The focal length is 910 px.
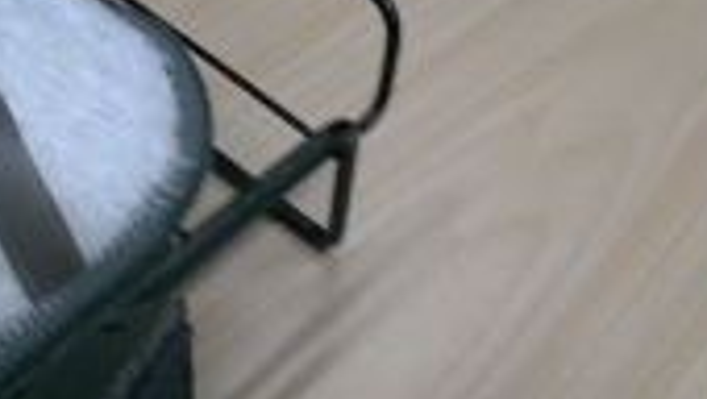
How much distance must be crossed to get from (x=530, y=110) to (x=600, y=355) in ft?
0.246

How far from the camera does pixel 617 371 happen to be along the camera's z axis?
195mm

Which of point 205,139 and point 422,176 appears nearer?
point 205,139

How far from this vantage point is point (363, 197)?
220 mm

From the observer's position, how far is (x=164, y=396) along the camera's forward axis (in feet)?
0.286

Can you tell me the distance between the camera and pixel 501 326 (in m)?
0.201

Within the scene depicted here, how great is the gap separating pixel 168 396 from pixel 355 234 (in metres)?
0.125

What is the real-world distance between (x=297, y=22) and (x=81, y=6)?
8.9 centimetres

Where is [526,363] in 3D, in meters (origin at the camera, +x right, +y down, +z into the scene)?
(0.038, 0.036, 0.195)

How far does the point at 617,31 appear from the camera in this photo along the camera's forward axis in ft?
0.878

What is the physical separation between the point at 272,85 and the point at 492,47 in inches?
2.51

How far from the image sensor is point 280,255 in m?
0.207

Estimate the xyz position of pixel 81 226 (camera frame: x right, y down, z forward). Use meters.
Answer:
(-0.045, 0.005, 0.152)

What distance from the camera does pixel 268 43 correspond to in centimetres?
25.1

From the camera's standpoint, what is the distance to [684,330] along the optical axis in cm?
20.4

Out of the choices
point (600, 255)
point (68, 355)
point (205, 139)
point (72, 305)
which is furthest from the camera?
point (600, 255)

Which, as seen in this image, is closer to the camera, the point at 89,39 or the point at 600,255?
the point at 89,39

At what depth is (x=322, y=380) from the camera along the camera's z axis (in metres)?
0.188

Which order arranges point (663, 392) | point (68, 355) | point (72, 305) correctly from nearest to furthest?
point (68, 355) < point (72, 305) < point (663, 392)

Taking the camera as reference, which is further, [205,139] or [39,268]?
[205,139]

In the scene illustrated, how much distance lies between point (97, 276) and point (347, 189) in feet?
0.196

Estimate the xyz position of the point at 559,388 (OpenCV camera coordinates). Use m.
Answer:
(0.045, 0.041, 0.192)

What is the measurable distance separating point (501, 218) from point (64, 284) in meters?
0.111
